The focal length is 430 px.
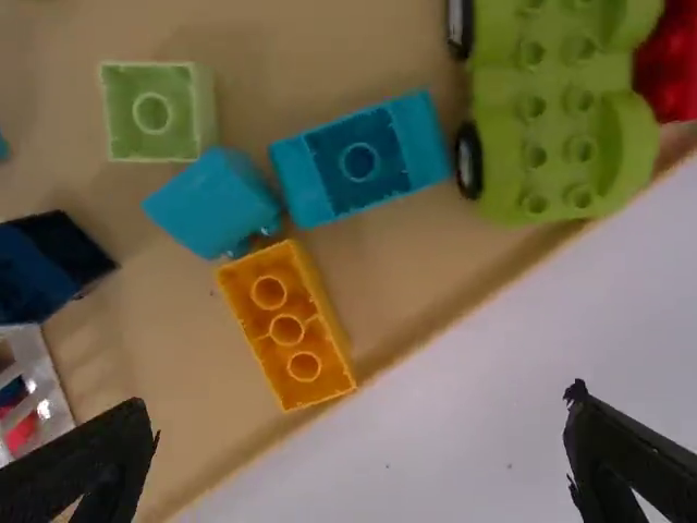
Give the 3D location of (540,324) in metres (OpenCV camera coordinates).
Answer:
(0.080, 0.026, 0.186)

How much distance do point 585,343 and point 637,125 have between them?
0.10 m

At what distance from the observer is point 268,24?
0.15 metres

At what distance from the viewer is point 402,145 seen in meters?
0.14

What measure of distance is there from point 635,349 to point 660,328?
0.01 meters

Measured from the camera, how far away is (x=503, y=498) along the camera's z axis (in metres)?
0.21

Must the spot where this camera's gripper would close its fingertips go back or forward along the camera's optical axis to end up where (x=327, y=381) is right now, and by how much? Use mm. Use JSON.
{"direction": "forward", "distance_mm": 75}

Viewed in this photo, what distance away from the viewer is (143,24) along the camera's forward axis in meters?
0.15

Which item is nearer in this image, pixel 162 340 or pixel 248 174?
pixel 248 174

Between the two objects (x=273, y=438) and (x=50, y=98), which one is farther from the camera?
(x=273, y=438)

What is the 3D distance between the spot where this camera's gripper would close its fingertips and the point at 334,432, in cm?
11.6

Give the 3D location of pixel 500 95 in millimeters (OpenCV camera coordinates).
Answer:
(46, -55, 138)

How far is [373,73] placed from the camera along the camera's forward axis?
6.22 inches

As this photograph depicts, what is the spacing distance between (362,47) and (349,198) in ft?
0.19

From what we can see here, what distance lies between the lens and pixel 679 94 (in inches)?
5.32

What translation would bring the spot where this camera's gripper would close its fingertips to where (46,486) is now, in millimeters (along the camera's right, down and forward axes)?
(-48, -1, -31)

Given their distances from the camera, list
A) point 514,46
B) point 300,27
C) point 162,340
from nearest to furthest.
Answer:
point 514,46
point 300,27
point 162,340

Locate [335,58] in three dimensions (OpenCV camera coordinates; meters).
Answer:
(-0.008, -0.077, 0.157)

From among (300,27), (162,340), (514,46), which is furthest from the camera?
(162,340)

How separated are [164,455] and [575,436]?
187mm

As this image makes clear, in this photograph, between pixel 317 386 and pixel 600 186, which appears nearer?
pixel 600 186

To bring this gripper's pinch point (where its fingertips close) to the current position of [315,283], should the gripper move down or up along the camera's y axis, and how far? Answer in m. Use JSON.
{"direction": "up", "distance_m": 0.027}

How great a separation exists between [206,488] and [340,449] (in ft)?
0.23

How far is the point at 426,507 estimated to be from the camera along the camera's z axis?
21.2cm

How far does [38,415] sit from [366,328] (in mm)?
149

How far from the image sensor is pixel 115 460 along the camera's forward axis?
0.265 feet

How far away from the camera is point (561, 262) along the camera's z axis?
0.18 m
